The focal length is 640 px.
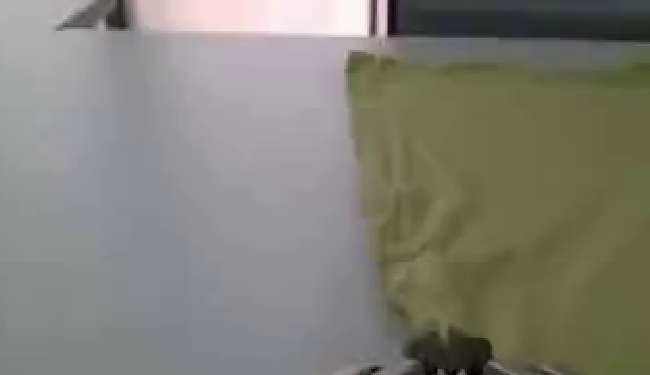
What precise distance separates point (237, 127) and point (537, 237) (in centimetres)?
21.9

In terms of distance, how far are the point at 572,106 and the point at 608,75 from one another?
8.7cm

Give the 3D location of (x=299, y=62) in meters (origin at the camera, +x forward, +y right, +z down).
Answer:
(0.558, -0.021, -0.108)

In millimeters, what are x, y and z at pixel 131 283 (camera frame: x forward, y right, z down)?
(290, -83, 42)

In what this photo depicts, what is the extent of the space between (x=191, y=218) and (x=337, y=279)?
0.09 metres

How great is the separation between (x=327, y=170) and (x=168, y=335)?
15.4 centimetres

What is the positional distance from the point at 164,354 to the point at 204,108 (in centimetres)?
25.1

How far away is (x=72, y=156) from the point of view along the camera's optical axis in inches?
15.85

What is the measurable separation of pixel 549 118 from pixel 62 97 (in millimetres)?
355

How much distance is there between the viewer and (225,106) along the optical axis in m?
0.47

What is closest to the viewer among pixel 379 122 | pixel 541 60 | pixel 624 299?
pixel 624 299

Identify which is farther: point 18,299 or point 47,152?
point 47,152

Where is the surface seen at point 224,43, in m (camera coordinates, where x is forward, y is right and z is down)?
(0.607, -0.091, -0.134)

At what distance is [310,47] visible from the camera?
0.60 metres

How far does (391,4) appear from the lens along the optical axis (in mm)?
1038

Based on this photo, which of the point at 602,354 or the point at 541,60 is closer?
the point at 602,354

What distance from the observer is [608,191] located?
1.151ft

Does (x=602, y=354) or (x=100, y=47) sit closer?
(x=602, y=354)

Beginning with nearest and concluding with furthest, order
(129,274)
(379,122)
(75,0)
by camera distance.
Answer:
(129,274)
(379,122)
(75,0)

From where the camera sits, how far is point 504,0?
3.586 feet

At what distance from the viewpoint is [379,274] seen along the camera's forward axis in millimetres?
288

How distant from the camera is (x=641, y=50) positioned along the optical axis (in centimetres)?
60.4

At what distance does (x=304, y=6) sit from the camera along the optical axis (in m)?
1.72
